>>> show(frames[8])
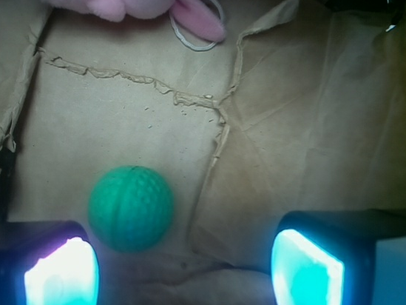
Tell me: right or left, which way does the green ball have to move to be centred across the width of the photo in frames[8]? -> Right
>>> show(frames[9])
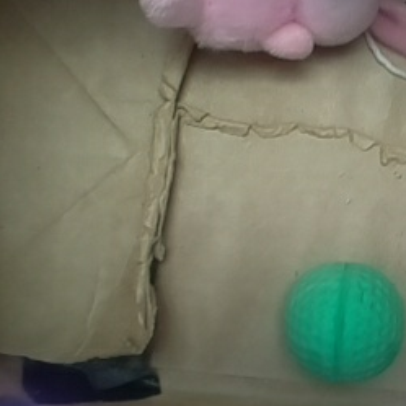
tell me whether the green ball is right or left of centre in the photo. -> Right
